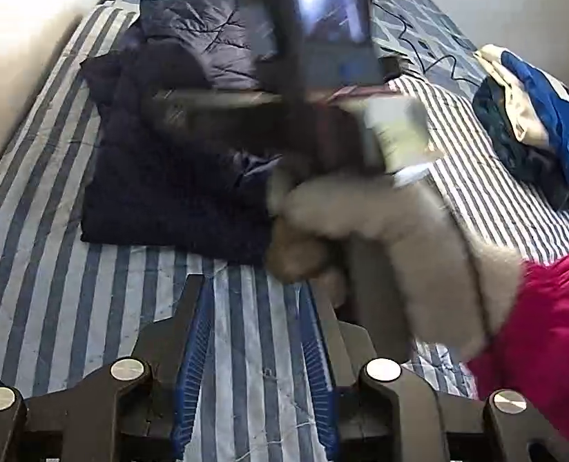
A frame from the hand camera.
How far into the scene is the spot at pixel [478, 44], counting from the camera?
176.4 cm.

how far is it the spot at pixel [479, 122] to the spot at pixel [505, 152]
10.4 cm.

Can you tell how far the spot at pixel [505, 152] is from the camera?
61.7 cm.

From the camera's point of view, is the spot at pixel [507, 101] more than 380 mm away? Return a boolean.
True

